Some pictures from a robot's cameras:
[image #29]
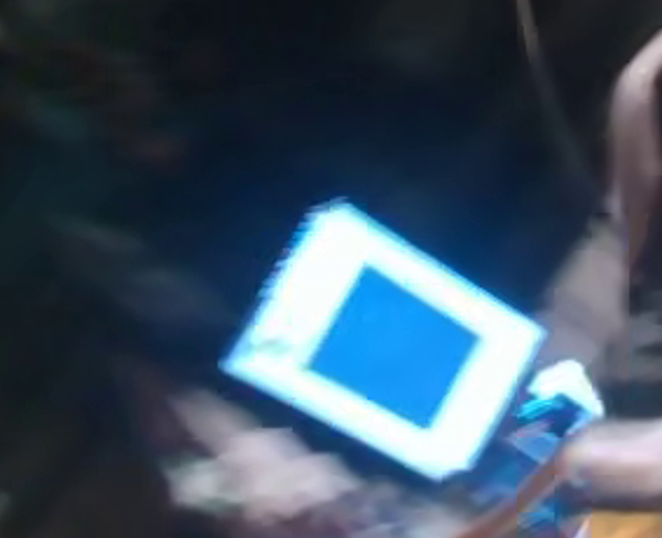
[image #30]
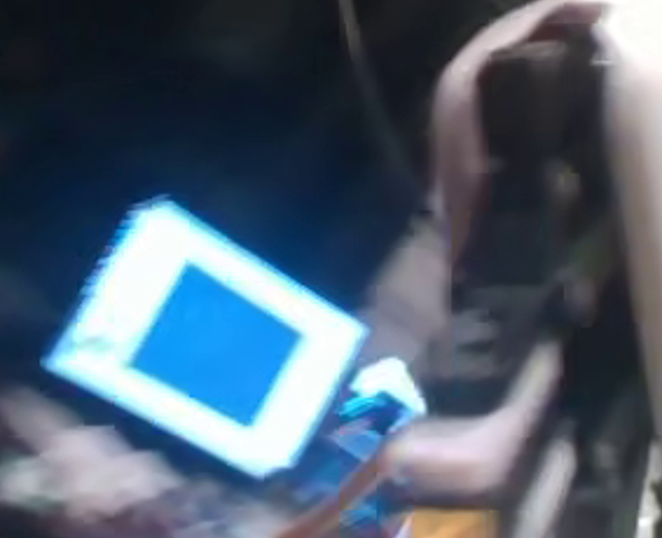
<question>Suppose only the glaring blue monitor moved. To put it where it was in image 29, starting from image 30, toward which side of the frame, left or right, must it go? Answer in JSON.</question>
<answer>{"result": "right"}</answer>
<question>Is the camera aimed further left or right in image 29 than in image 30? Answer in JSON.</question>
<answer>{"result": "left"}</answer>
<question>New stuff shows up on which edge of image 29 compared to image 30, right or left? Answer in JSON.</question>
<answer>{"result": "left"}</answer>
